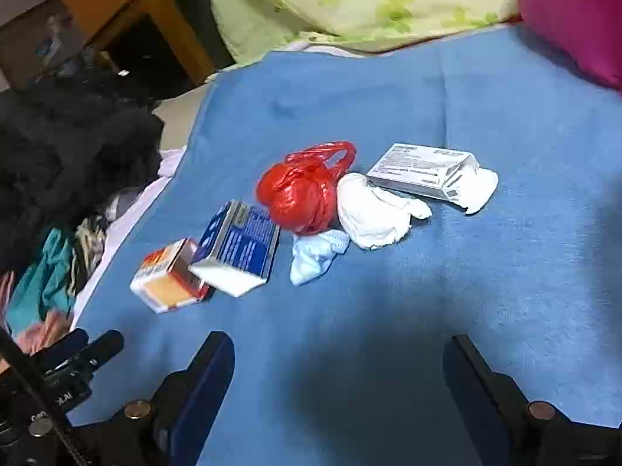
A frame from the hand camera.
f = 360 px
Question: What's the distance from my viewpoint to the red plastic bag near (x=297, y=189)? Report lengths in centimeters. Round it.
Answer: About 26 cm.

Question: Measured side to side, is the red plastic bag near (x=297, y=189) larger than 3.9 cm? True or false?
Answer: True.

